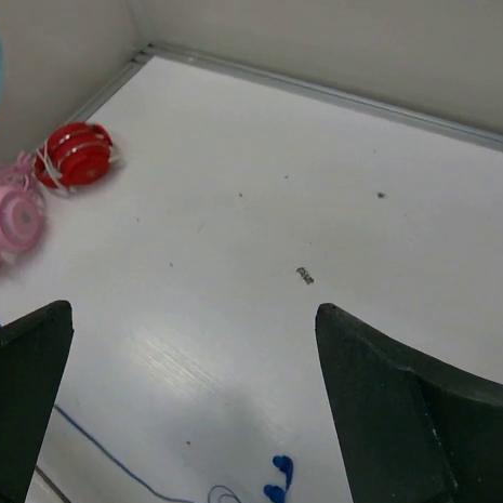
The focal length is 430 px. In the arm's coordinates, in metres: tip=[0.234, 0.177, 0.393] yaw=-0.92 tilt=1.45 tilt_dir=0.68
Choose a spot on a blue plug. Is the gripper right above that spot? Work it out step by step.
Blue plug: pixel (276, 488)
Where the gripper would land: (287, 460)
Offset right in the picture ≈ -0.014 m
Offset up in the picture ≈ -0.026 m
Picture right, in the arm's axes = (cos(yaw), sin(yaw)) = (cos(-0.92), sin(-0.92)) = (0.606, -0.796)
Picture up, in the arm's axes = (-sin(yaw), cos(yaw)) = (0.796, 0.606)
Move = offset right × picture right + offset up × picture up = -0.014 × (0.606, -0.796) + (-0.026) × (0.796, 0.606) = (-0.029, -0.005) m
New position = tip + move = (0.234, 0.177) + (-0.029, -0.005) = (0.205, 0.172) m
Distance to move = √((-0.029)² + (-0.005)²) = 0.029 m
Lined up (within 0.02 m)? 0.029 ≥ 0.02, so no
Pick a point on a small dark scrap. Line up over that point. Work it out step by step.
Small dark scrap: pixel (304, 275)
Where the gripper would land: (287, 460)
Offset right in the picture ≈ 0.043 m
Offset up in the picture ≈ 0.223 m
Picture right, in the arm's axes = (cos(yaw), sin(yaw)) = (cos(-0.92), sin(-0.92)) = (0.606, -0.796)
Picture up, in the arm's axes = (-sin(yaw), cos(yaw)) = (0.796, 0.606)
Move = offset right × picture right + offset up × picture up = 0.043 × (0.606, -0.796) + 0.223 × (0.796, 0.606) = (0.204, 0.101) m
New position = tip + move = (0.234, 0.177) + (0.204, 0.101) = (0.438, 0.278) m
Distance to move = √(0.204² + 0.101²) = 0.228 m
Lined up already (within 0.02 m)? 0.228 ≥ 0.02, so no
